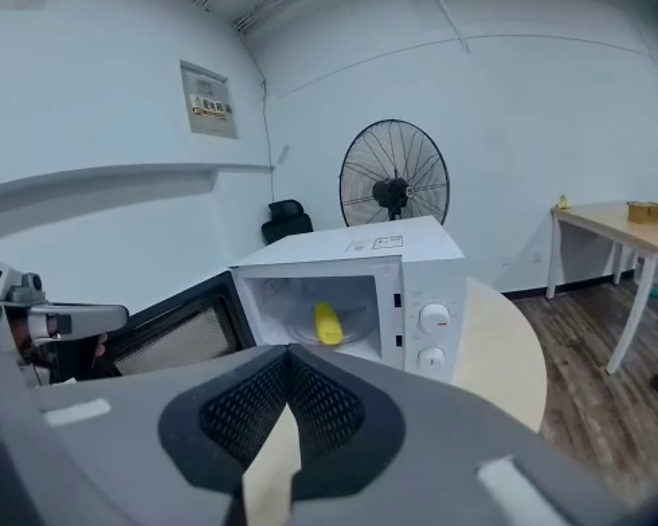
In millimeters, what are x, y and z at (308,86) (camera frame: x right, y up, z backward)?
(-121, 1519, -1390)

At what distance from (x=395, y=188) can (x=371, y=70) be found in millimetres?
1095

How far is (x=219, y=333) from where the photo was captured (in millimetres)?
387

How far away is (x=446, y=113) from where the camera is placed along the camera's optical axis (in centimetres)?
120.6

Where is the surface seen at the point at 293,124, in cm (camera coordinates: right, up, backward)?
(-27.9, 123.4, -154.7)

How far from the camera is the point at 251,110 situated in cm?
135.7

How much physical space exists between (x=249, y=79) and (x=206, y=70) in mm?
518

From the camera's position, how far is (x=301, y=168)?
5.519 feet

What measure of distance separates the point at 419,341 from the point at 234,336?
1.210 ft

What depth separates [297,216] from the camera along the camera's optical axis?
5.510 feet

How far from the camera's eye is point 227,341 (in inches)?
15.87

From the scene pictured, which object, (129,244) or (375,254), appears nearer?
(375,254)

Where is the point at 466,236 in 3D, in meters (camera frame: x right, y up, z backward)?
(1.091, 0.189, -1.489)

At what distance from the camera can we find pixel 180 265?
0.95 meters

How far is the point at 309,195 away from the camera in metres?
1.75

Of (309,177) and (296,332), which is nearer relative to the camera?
(296,332)

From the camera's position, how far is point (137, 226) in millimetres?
716

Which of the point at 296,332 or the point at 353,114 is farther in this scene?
the point at 353,114

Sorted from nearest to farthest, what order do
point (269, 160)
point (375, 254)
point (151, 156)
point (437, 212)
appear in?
point (375, 254), point (151, 156), point (437, 212), point (269, 160)

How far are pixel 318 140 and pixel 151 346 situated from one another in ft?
5.83

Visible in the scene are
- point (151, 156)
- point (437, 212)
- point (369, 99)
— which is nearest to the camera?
point (151, 156)

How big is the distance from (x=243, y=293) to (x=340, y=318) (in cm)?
24.8

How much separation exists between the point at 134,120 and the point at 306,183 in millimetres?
1364
